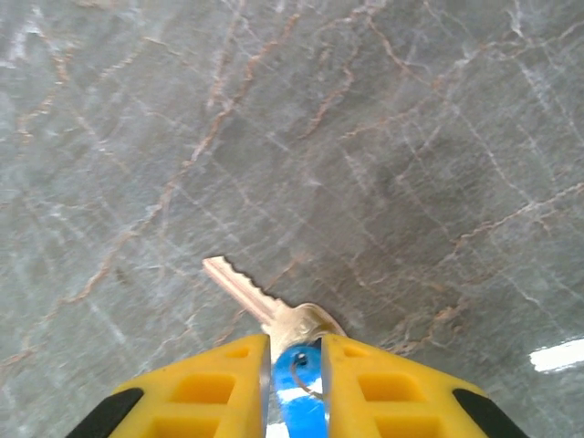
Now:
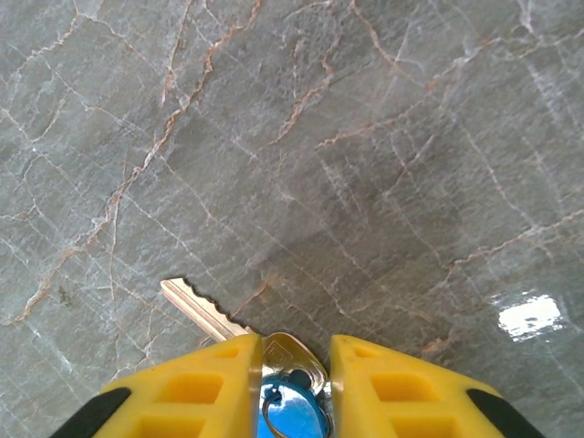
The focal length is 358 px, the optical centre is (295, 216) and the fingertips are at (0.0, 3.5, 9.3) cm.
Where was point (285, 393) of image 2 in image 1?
[311, 358]
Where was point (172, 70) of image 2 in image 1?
[218, 80]
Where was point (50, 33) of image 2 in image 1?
[121, 54]
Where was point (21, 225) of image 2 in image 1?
[88, 214]
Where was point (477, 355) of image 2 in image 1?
[484, 321]
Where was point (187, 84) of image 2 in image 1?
[230, 90]
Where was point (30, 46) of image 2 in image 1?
[104, 65]
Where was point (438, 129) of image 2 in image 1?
[443, 120]
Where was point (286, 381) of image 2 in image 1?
[312, 347]
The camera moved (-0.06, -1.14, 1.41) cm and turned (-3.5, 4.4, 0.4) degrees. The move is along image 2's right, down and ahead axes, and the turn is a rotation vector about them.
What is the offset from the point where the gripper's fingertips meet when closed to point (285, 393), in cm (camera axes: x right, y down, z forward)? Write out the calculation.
Same point in image 1: (311, 358)
Lens distortion: small
Without the rotation = (311, 358) rotated by (3.5, -4.4, -0.4) degrees = (284, 333)
Disparity in y = 333 − 393 = -60 px
Pixels from centre = 333 − 216 = 117 px
Depth = (focal length × move down − pixels from centre × move ahead) / disparity = (358 × (-1.14) − 117 × 1.41) / (-60) = (-408.12 − 164.97) / (-60) = -573.09 / (-60) = 9.6 cm
Right of the camera = (x − centre x) × depth / focal length = (285 − 295) × 9.6 / 358 = -0.3 cm
Down from the camera = (y − centre y) × depth / focal length = (393 − 216) × 9.6 / 358 = 4.7 cm
Offset = (right, down, depth) − fingertips = (-0.3, 4.7, 9.6) − (0.0, 3.5, 9.3) = (-0.3, 1.2, 0.3) cm
Would the fingertips close on that exact spot? maybe
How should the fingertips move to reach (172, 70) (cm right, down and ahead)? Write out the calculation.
Same point in image 1: (218, 80)
Lens distortion: small
Without the rotation = (218, 80) rotated by (3.5, -4.4, -0.4) degrees = (185, 52)
Disparity in y = 52 − 70 = -18 px
Pixels from centre = 52 − 216 = -164 px
Depth = (focal length × move down − pixels from centre × move ahead) / disparity = (358 × (-1.14) − (-164) × 1.41) / (-18) = (-408.12 − (-231.24)) / (-18) = -176.88 / (-18) = 9.8 cm
Right of the camera = (x − centre x) × depth / focal length = (172 − 295) × 9.8 / 358 = -3.4 cm
Down from the camera = (y − centre y) × depth / focal length = (70 − 216) × 9.8 / 358 = -4.0 cm
Offset = (right, down, depth) − fingertips = (-3.4, -4.0, 9.8) − (0.0, 3.5, 9.3) = (-3.4, -7.5, 0.5) cm
Would the fingertips close on that exact spot? no
